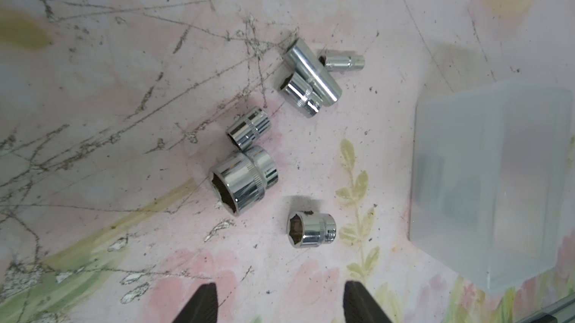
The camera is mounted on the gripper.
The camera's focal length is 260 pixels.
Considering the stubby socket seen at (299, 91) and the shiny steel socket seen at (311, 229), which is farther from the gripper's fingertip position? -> the stubby socket
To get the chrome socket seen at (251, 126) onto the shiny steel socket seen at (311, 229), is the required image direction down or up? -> down
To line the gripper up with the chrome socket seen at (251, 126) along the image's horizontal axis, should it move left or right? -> left
